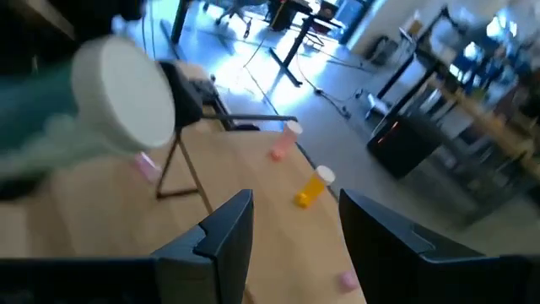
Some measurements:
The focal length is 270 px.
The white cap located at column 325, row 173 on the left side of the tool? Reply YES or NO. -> NO
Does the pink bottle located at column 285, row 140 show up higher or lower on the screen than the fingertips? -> higher
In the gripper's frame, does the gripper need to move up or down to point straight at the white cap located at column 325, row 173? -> down
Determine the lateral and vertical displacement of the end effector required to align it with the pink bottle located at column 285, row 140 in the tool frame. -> right by 0.1 in and down by 2.7 in
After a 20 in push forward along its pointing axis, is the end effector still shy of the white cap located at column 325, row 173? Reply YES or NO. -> NO
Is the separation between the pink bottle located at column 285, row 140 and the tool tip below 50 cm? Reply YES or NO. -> YES
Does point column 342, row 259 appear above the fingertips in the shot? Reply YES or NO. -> NO
